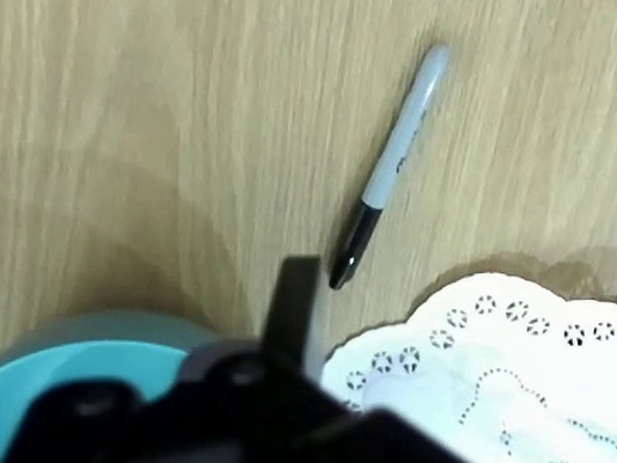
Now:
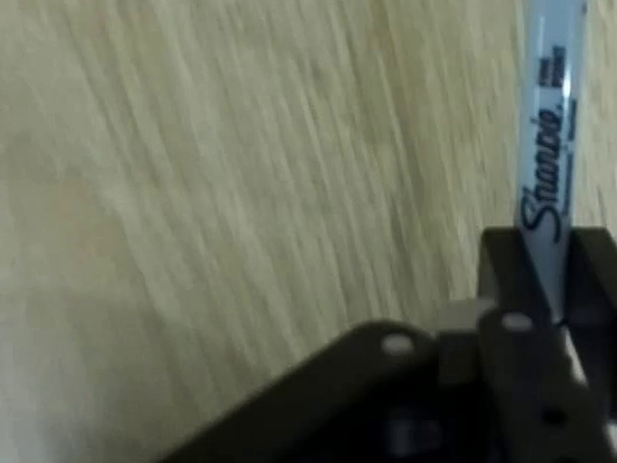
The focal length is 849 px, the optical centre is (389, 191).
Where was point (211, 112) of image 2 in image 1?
[245, 102]
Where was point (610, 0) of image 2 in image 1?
[439, 110]
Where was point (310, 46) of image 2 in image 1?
[303, 87]
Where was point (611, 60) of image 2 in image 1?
[432, 135]
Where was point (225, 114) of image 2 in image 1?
[252, 104]
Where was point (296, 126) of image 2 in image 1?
[283, 120]
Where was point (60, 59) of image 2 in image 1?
[184, 55]
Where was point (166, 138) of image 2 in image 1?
[219, 106]
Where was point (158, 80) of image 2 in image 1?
[226, 79]
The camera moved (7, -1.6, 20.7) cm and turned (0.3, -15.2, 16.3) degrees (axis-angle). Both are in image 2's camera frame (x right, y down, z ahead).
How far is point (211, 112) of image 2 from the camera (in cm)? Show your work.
Same point in image 1: (245, 102)
Lens distortion: small
Corrected for the turn = (245, 102) rotated by (-0.3, 15.2, -16.3) degrees = (451, 119)
Shift in x = 451 - 211 = 240 px
Pixels from centre = 451 - 389 = 62 px
Depth = (focal length × move right - pixels from centre × move ahead) / shift = (849 × 7 - 62 × 20.7) / 240 = (5943 - 1283.4) / 240 = 4659.6 / 240 = 19.4 cm
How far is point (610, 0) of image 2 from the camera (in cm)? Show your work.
Same point in image 1: (439, 110)
Lens distortion: small
Corrected for the turn = (439, 110) rotated by (-0.3, 15.2, -16.3) degrees = (645, 66)
Shift in y = 66 - 0 = 66 px
Pixels from centre = 66 - 191 = -125 px
Depth = (focal length × move down - pixels from centre × move ahead) / shift = (849 × (-1.6) - (-125) × 20.7) / 66 = (-1358.4 - (-2587.5)) / 66 = 1229.1 / 66 = 18.6 cm
